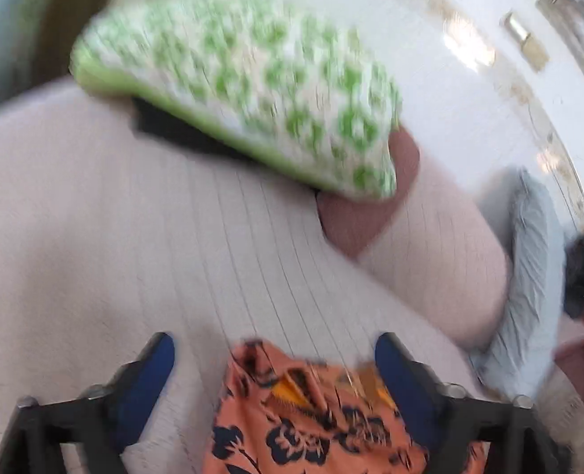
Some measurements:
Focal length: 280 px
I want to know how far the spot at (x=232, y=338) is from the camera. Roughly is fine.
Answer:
~206 mm
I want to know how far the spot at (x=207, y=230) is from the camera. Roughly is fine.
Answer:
~267 mm
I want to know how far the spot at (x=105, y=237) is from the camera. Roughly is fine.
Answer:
~191 mm
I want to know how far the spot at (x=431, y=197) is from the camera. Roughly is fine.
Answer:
~475 mm
